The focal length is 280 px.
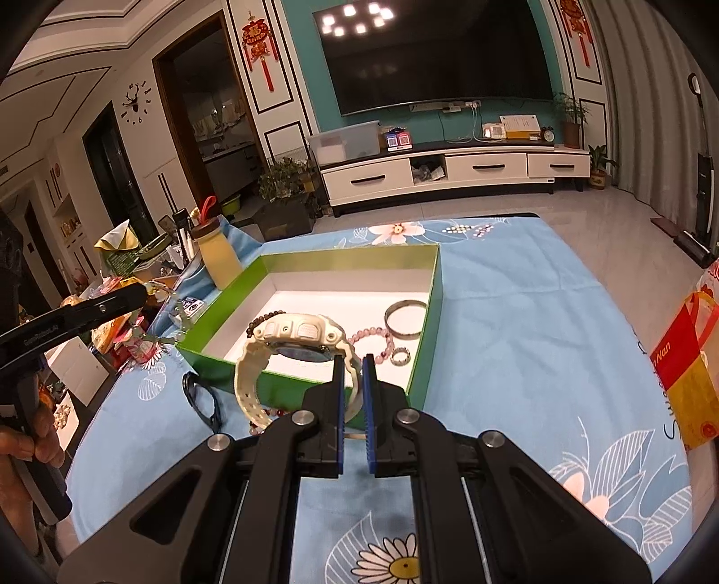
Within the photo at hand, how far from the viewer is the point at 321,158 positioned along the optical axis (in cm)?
173.4

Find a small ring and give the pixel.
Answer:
(400, 357)

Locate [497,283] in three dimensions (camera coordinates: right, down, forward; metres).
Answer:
(0.194, -0.012, 0.342)

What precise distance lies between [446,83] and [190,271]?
78.97 inches

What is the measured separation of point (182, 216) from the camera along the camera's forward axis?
54.6 centimetres

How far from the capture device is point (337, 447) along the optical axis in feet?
0.229

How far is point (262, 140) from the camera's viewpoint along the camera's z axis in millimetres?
1933

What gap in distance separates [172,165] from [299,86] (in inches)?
60.01

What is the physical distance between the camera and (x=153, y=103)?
5.512 ft

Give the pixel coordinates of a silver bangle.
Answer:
(406, 318)

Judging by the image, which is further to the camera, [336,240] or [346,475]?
[336,240]

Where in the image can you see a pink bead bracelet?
(373, 337)

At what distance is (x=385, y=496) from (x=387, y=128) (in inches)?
82.93

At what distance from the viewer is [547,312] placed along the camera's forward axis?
27.4 centimetres

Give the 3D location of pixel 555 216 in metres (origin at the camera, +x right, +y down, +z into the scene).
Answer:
(1.255, -0.475, 1.357)

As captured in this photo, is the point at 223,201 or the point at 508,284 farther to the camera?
the point at 223,201

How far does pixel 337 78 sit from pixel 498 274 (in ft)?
6.467

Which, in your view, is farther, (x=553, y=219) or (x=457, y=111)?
(x=457, y=111)

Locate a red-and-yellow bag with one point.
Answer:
(688,378)

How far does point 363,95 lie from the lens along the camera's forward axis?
1.626 m

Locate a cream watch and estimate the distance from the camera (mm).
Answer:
(292, 337), 125 mm

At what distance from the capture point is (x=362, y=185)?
5.892 ft
